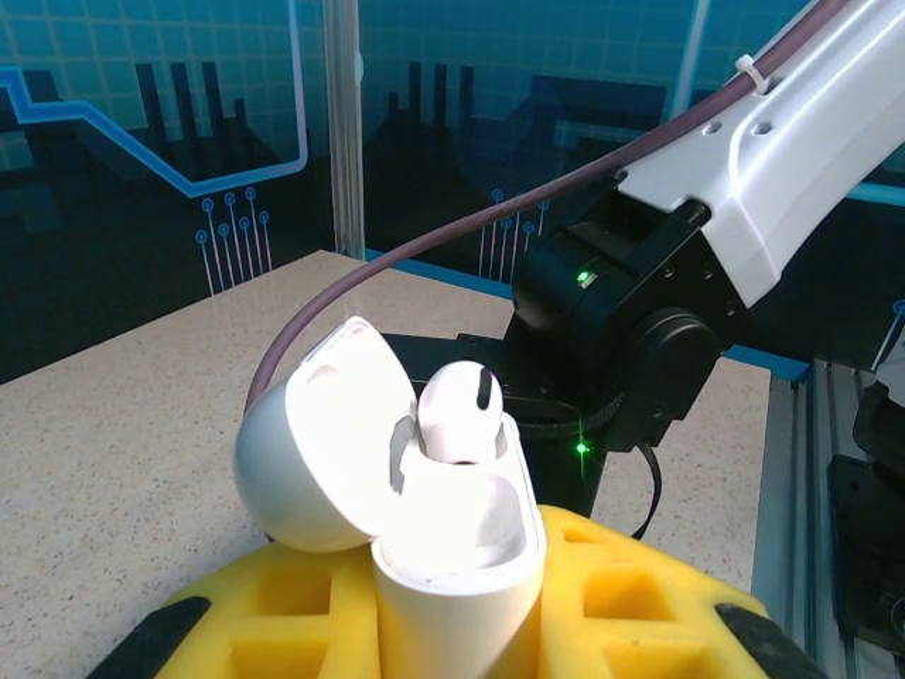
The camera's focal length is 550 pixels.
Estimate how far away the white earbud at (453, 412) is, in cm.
9.8
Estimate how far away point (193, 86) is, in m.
0.67
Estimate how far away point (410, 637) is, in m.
0.06
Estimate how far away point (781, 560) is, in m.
0.43
